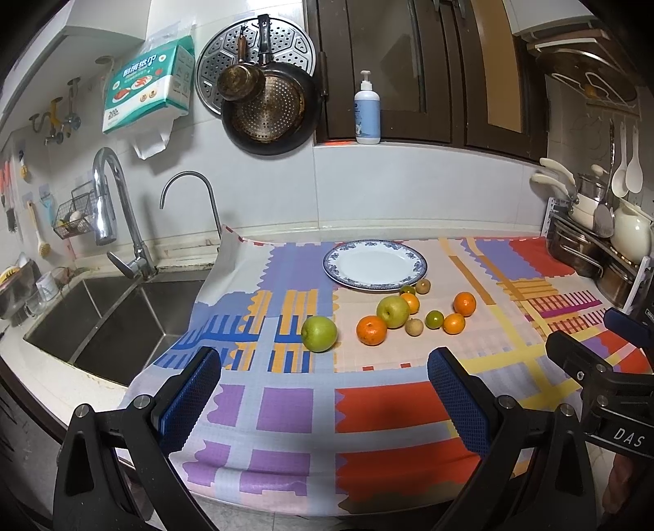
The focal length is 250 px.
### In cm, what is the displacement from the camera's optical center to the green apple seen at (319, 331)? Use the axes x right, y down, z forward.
(-0.6, 6.9, 31.8)

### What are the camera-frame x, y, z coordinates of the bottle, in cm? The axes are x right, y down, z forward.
(9.6, -39.7, 45.6)

